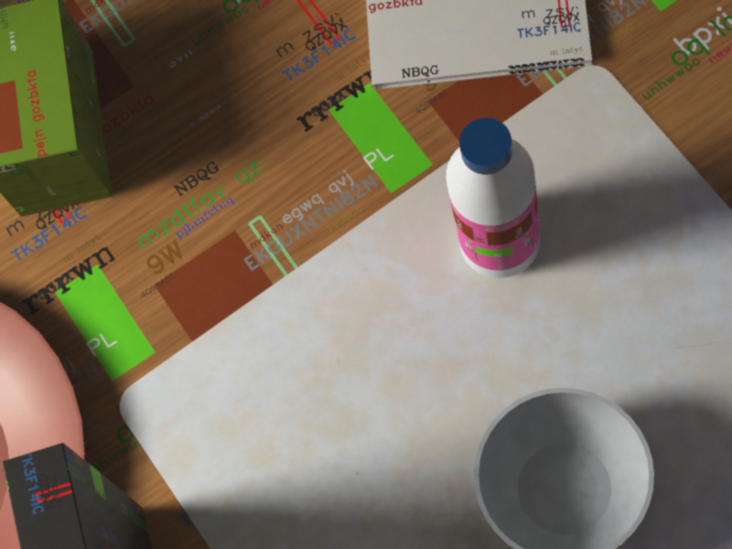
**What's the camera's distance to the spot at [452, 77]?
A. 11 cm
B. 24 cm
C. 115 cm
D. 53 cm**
C

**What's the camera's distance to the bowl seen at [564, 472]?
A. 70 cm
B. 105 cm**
B

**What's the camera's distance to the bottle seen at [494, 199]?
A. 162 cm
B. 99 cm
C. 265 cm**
B

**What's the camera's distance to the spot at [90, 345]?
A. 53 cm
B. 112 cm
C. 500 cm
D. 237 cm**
B

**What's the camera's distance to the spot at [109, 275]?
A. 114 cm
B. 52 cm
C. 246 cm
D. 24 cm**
A

